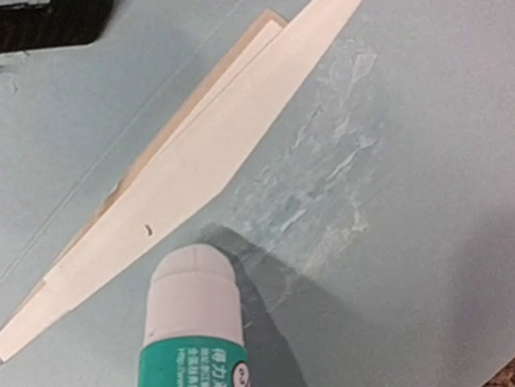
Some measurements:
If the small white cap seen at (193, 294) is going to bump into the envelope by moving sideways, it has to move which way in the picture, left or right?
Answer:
Right
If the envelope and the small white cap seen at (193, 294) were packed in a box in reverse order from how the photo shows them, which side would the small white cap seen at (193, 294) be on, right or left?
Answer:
Right
